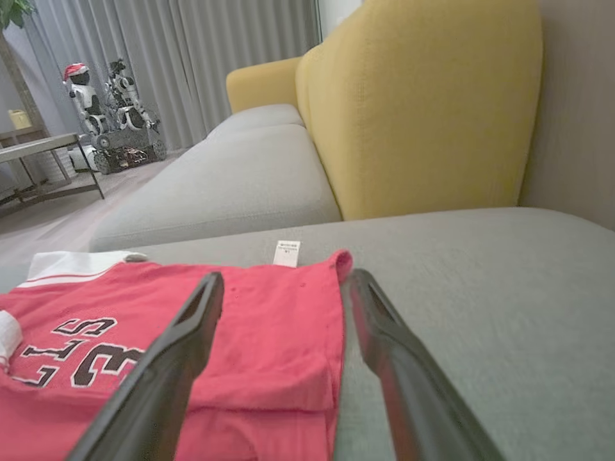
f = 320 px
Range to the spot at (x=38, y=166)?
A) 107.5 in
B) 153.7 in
A)
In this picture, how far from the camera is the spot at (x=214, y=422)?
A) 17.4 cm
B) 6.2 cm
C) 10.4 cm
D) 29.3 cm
A)
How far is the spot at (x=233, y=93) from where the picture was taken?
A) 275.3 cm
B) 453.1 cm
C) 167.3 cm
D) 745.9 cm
A)
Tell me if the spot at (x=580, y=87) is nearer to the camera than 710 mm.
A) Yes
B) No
A)
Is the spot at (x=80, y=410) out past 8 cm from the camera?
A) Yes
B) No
A)
